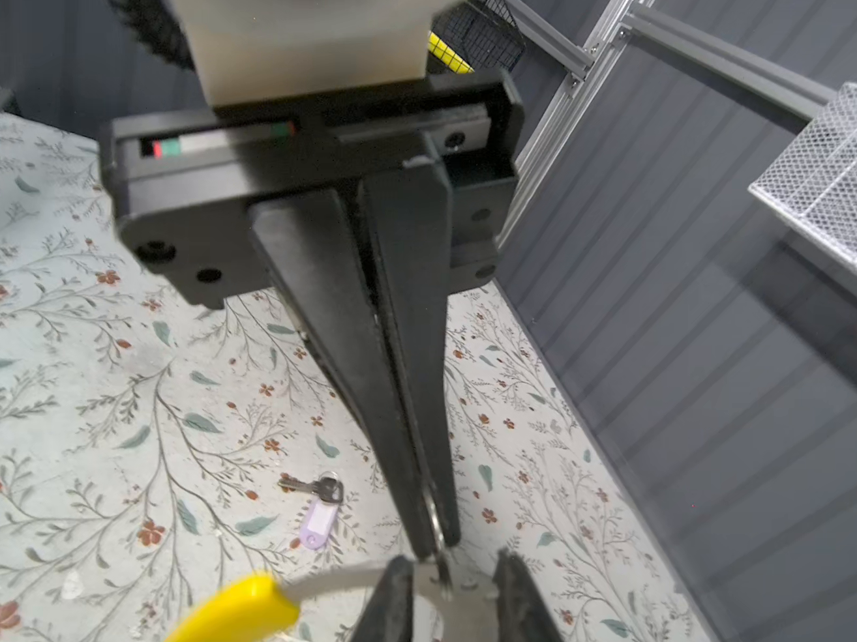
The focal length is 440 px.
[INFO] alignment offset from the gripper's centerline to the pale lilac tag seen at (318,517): 110 mm to the left; 199 mm down
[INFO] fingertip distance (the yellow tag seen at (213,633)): 57 mm
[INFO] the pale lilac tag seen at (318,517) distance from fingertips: 299 mm
